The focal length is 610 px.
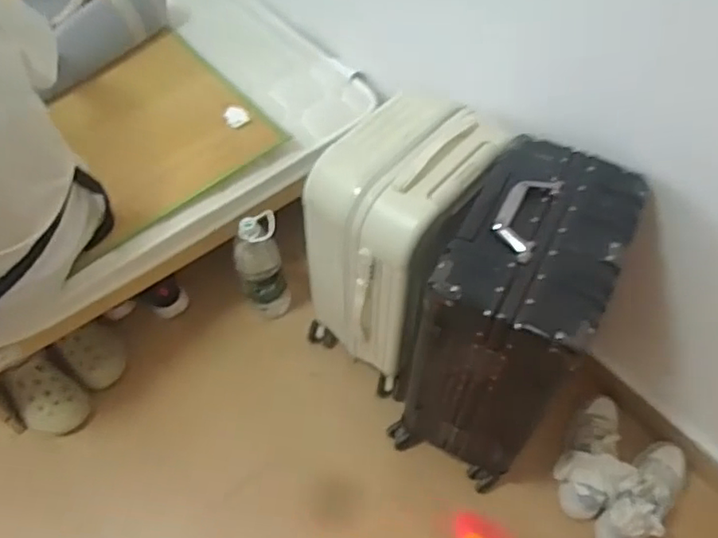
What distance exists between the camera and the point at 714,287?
3.929 ft

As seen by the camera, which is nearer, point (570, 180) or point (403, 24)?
point (570, 180)

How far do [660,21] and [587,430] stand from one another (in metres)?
0.866

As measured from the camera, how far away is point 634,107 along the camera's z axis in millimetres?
1255

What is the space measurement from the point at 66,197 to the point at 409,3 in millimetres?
876

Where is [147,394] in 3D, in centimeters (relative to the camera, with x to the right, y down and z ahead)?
(-54.8, 32.5, 158.6)

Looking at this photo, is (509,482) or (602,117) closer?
(602,117)

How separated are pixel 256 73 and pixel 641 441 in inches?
54.02

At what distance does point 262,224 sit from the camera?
4.587 feet

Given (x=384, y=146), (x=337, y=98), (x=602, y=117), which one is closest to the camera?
(x=384, y=146)

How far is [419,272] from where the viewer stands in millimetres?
1100

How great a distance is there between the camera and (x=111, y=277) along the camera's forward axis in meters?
1.292

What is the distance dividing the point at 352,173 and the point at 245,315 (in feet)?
2.147

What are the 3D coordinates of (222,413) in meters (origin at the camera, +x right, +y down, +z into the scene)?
(-0.359, 0.380, 1.608)

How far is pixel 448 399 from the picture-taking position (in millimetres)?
1122

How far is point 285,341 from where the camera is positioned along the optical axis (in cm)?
162.9

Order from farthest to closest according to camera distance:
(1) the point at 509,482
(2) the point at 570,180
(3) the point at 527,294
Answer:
(1) the point at 509,482
(2) the point at 570,180
(3) the point at 527,294

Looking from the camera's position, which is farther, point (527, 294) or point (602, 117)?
point (602, 117)

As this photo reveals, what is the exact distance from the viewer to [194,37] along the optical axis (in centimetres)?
184.3

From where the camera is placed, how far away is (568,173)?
1031mm

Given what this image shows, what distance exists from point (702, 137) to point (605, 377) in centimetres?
56.2

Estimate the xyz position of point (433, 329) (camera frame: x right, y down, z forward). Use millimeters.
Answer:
(119, 96, 976)

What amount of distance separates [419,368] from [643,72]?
29.11 inches
